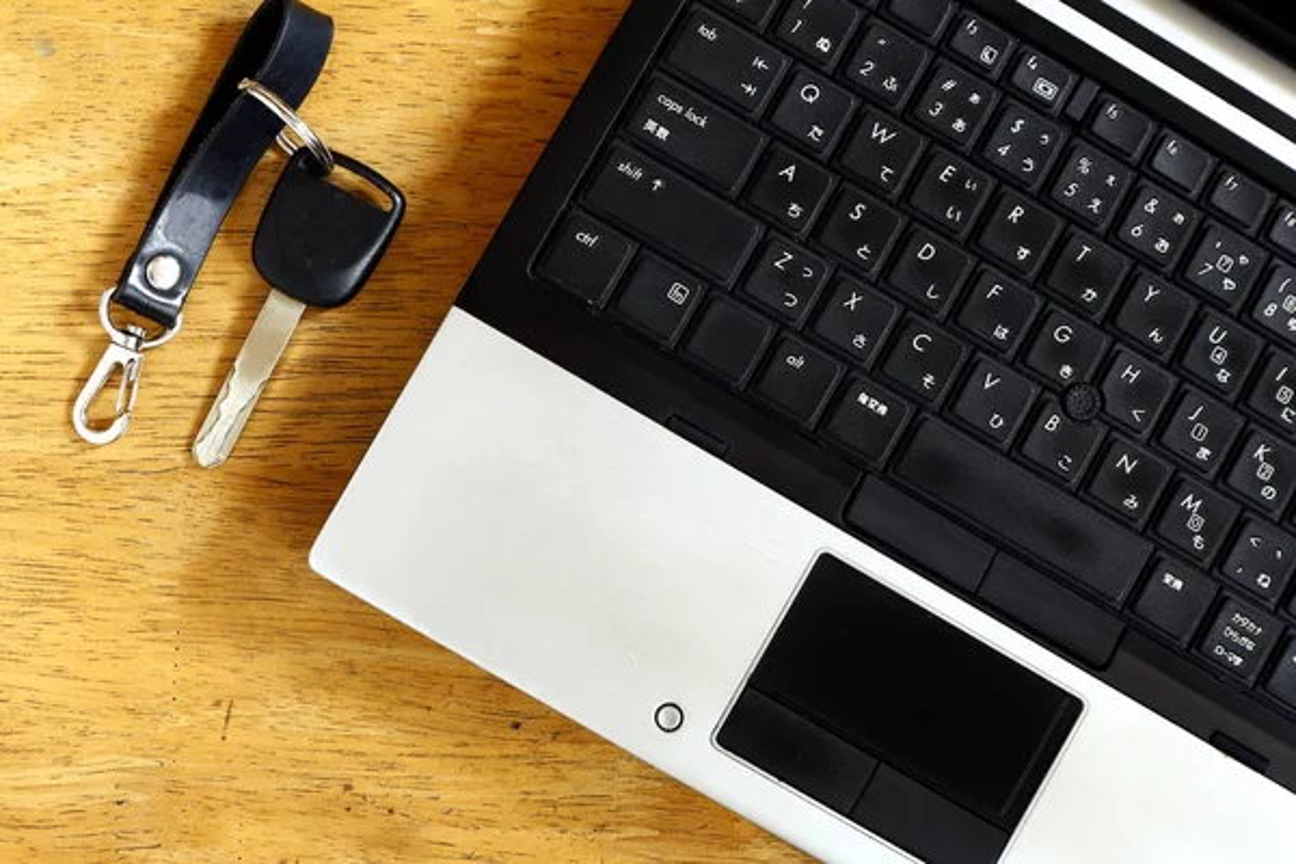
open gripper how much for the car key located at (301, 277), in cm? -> 2.6 cm, roughly.
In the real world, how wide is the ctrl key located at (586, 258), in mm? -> roughly 19 mm
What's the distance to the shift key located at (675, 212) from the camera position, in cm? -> I'd say 43.0 cm.
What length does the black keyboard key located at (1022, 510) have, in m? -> I make the black keyboard key located at (1022, 510) about 0.062 m.
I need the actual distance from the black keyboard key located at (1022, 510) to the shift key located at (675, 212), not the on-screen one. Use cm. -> The distance is about 10.8 cm.
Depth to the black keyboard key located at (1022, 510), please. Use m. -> About 0.440 m from the camera.
